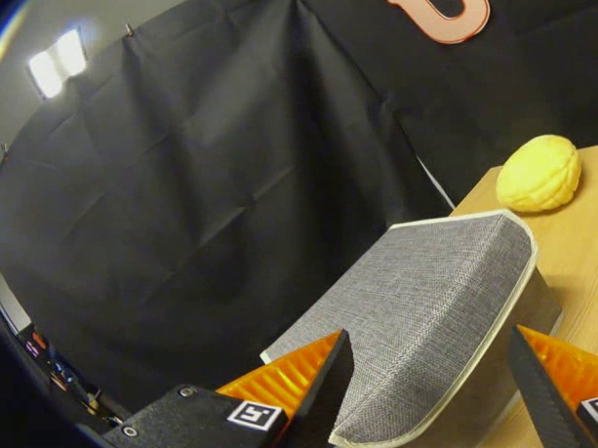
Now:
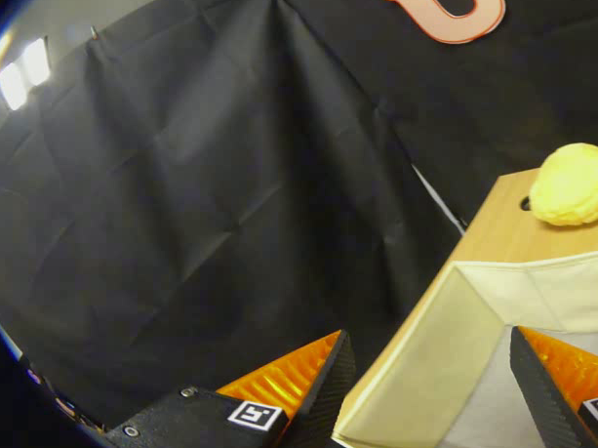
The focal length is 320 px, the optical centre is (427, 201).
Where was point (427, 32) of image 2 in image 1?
[426, 33]
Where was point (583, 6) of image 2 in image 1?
[562, 3]
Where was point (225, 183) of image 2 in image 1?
[244, 166]
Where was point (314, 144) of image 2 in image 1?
[326, 134]
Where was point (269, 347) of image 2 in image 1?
[269, 313]
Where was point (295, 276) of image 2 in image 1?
[298, 250]
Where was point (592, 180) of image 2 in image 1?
[549, 167]
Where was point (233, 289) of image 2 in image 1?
[243, 258]
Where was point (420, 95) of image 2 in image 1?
[423, 90]
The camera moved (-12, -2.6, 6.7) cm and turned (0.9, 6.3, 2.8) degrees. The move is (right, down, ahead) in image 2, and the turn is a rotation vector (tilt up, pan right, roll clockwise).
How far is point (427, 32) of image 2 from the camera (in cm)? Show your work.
Match in image 1: (426, 33)
Lens distortion: too large to triangulate
Estimated depth ≈ 75.4 cm
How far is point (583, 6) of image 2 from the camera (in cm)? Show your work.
Match in image 1: (562, 3)
Lens distortion: too large to triangulate
Estimated depth ≈ 48.8 cm
